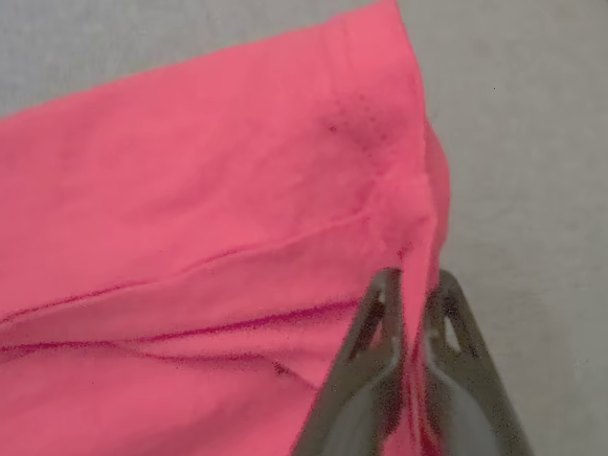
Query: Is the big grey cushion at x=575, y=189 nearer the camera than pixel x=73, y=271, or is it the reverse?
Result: pixel x=73, y=271
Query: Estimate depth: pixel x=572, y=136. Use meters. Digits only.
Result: 0.254
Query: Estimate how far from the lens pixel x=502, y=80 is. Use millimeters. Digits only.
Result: 270
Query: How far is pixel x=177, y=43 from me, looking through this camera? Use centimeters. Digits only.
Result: 25.3
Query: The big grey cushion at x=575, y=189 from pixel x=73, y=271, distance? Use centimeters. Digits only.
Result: 21.5
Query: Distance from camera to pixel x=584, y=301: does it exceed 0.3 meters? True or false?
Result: False
